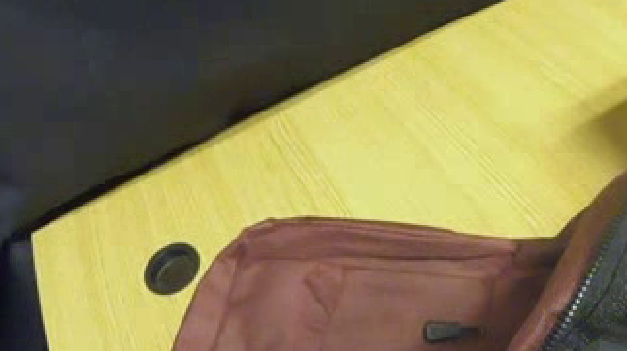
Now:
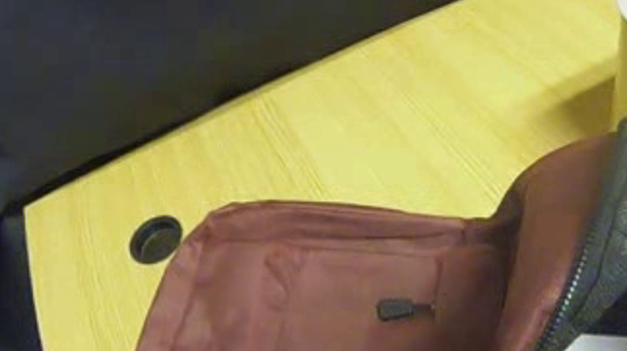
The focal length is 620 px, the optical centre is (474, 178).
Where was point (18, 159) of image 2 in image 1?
[23, 186]
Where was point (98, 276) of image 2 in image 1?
[111, 307]
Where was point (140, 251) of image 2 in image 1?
[156, 280]
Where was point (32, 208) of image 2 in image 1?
[39, 237]
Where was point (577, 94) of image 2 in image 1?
[609, 108]
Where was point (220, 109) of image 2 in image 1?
[235, 128]
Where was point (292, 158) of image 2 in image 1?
[312, 180]
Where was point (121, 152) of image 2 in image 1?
[131, 176]
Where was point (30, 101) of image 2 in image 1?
[34, 124]
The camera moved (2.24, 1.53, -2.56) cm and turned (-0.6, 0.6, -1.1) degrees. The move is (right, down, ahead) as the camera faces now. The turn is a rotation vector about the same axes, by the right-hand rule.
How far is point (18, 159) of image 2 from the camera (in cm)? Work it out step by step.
Match in image 1: (23, 186)
Lens distortion: too large to triangulate
Depth by eye ≈ 48.9 cm
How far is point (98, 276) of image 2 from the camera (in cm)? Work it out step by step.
Match in image 1: (111, 307)
Lens distortion: too large to triangulate
Depth by eye ≈ 50.5 cm
